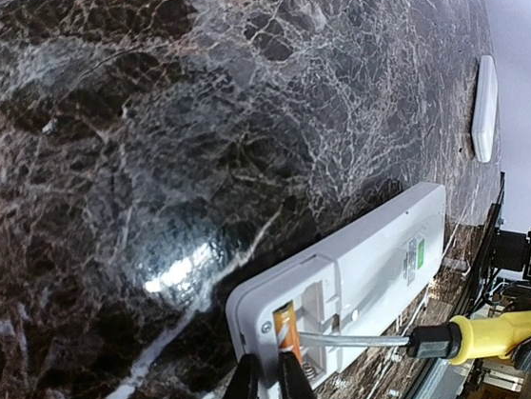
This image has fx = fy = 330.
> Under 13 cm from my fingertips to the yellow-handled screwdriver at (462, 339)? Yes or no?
Yes
